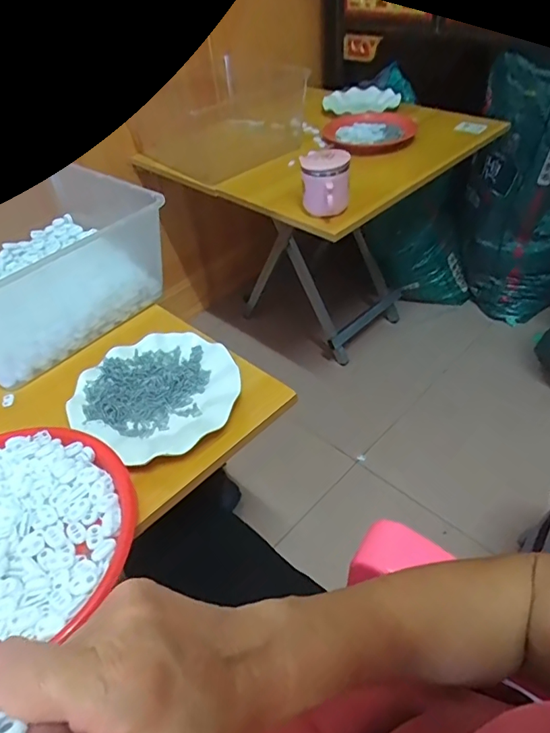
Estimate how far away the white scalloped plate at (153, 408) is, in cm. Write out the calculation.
Edges: (68, 400), (237, 399)
Real span ~ 18.7 cm
Span in the image = sqrt((237 - 68)**2 + (400 - 399)**2) = 169 px
Focal length ~ 500 px
Distance from the camera = focal length * real span / span in the image = 500 * 18.7 / 169 = 55.3 cm
